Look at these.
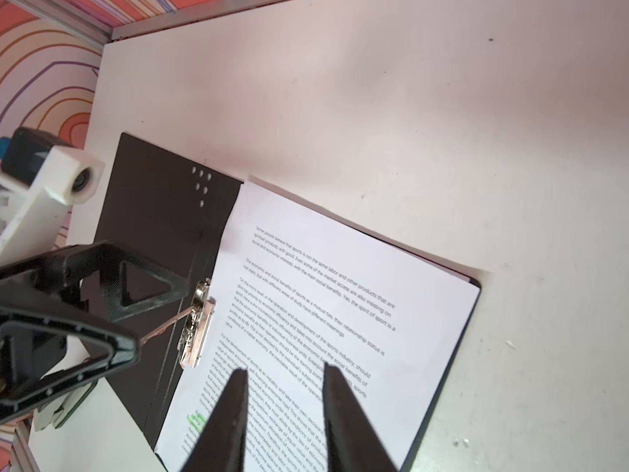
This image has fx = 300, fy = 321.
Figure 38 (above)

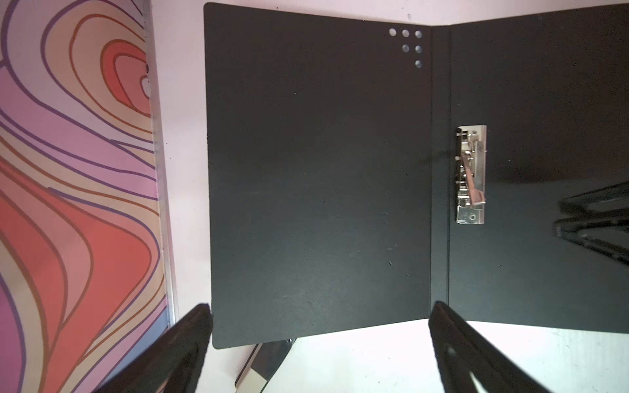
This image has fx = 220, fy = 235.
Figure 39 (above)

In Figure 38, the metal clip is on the left.
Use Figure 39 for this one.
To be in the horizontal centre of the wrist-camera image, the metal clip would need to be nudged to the left.
